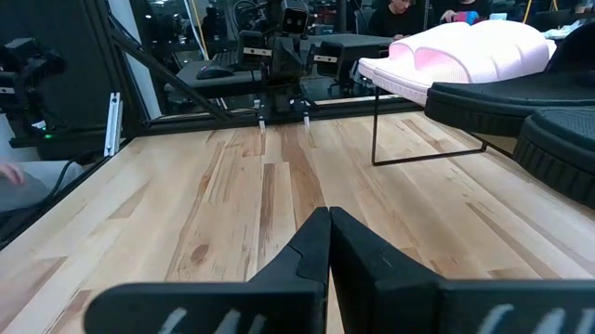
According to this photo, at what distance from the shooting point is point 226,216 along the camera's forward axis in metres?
0.400

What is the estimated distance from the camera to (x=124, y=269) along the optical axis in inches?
12.66

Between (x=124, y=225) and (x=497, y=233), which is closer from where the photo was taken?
(x=497, y=233)

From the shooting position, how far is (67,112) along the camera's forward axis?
2.354 feet

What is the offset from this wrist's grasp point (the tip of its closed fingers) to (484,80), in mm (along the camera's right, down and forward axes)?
(138, -90, 137)

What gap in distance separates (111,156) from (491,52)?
67.5cm

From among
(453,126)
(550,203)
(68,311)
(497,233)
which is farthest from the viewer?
(550,203)

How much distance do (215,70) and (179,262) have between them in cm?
81.9

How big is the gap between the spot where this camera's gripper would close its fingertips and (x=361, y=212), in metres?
0.287

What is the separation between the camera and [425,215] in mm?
372

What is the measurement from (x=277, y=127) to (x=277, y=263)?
25.89 inches

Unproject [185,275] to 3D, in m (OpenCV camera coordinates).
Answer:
(-0.122, 0.111, 0.309)

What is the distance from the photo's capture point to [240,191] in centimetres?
45.6

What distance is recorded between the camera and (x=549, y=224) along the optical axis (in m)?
0.341

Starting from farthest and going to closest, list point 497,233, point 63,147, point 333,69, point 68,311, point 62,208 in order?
point 63,147
point 333,69
point 62,208
point 497,233
point 68,311

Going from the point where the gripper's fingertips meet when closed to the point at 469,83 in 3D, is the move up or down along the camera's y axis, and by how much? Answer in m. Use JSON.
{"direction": "up", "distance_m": 0.085}

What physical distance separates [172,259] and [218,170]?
0.218 m

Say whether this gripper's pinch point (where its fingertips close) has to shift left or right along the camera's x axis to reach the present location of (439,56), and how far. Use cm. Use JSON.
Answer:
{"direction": "right", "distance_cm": 11.7}

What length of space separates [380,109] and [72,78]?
0.722 meters

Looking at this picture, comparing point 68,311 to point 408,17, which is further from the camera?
point 408,17

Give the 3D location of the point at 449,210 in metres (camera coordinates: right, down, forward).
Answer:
(0.185, 0.054, 0.381)

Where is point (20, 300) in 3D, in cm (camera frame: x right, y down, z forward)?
(-27.8, 13.1, 29.4)

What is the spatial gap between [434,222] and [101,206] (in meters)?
0.464

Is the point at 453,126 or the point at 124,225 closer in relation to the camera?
the point at 453,126

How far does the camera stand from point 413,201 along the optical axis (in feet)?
1.314

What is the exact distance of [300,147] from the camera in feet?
1.944

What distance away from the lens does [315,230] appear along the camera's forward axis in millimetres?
84
